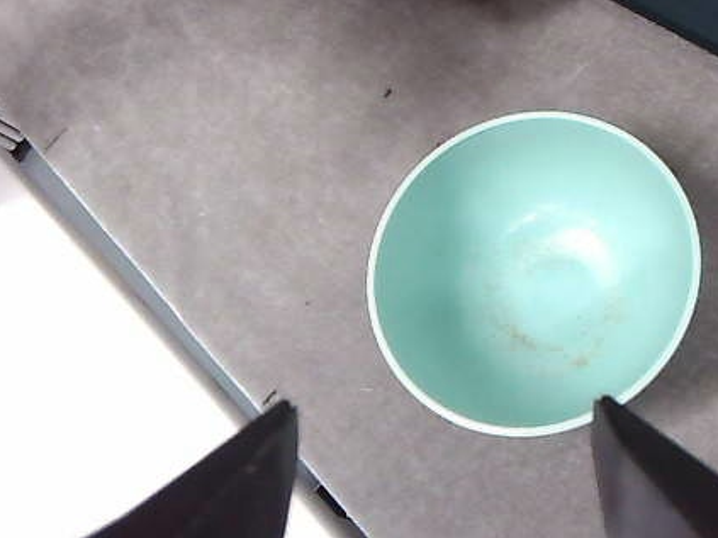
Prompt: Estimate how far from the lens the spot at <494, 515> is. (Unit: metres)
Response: I'd estimate 0.300 metres.

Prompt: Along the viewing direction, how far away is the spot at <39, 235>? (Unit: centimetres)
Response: It's roughly 45.0 centimetres from the lens.

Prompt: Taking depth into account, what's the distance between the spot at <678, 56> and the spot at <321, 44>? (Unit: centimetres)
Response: Around 18.4 centimetres, point to point.

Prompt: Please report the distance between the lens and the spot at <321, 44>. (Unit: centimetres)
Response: Depth: 40.9 centimetres.

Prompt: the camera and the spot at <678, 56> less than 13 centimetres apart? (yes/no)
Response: No.

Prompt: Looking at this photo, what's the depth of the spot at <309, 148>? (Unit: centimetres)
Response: Depth: 39.1 centimetres.

